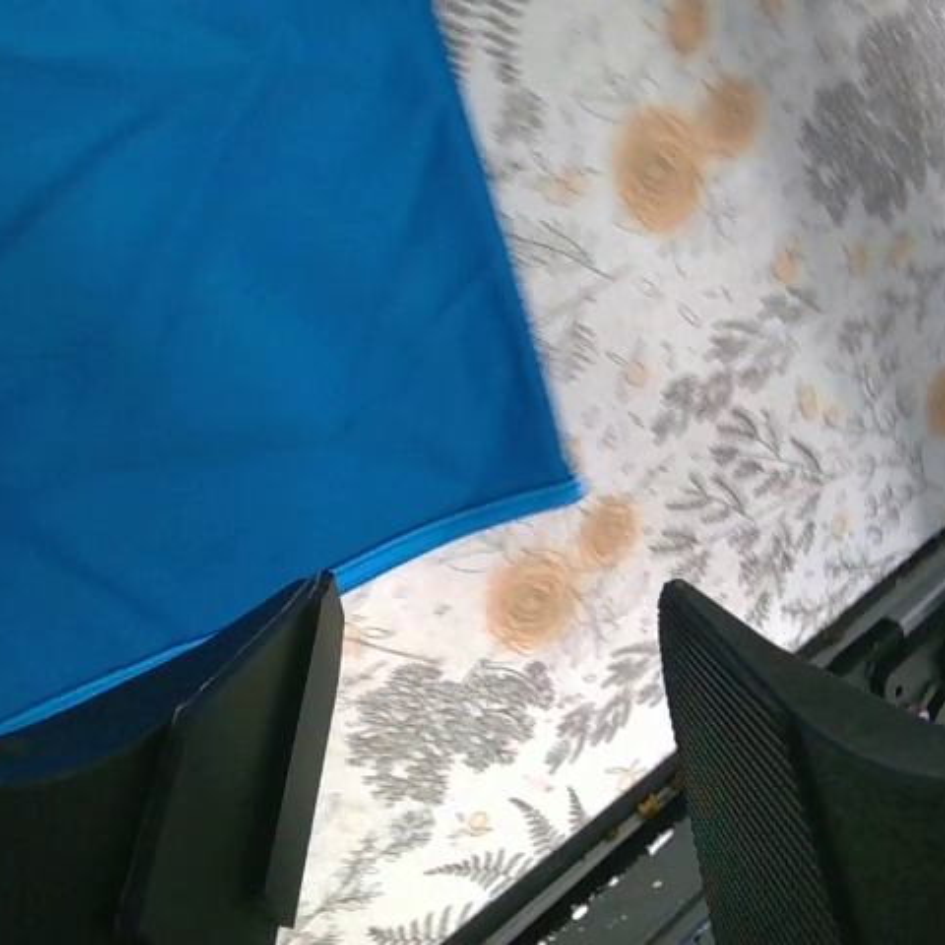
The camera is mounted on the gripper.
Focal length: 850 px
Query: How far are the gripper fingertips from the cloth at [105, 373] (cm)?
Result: 15.1
